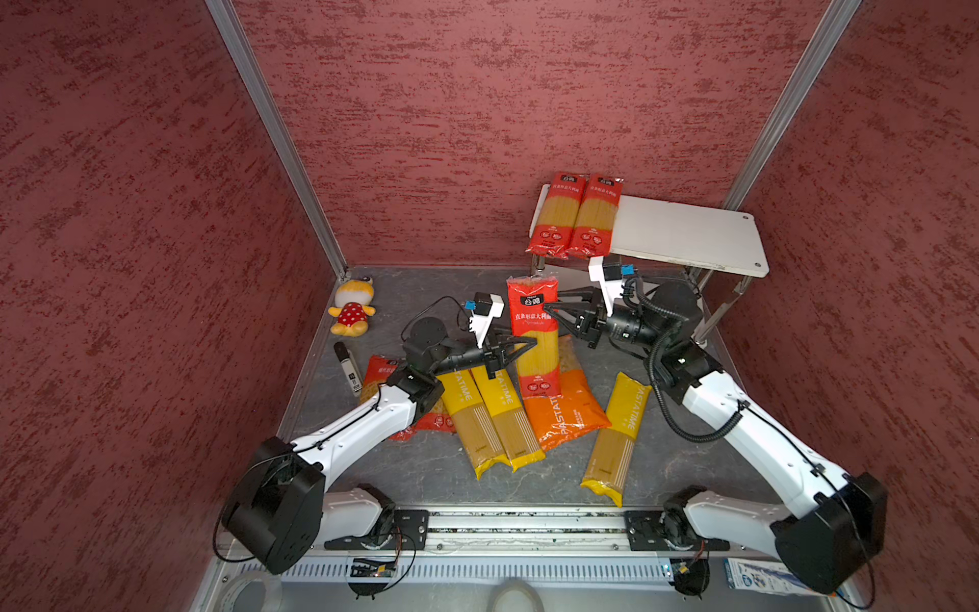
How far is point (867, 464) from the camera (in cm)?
67.9
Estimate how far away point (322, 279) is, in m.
1.177
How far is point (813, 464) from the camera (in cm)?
42.7
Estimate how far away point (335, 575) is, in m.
0.711
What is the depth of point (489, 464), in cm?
80.0
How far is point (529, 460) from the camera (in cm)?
82.2
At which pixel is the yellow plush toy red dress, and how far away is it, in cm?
(353, 309), 104.4 cm
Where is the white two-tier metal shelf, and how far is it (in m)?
(694, 238), 1.327 m
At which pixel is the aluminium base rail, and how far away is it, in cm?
(481, 546), 74.2 cm
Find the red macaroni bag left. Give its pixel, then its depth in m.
(437, 419), 0.870 m
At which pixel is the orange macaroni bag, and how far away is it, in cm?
(575, 411), 88.2 cm
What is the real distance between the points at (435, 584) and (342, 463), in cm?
40.5
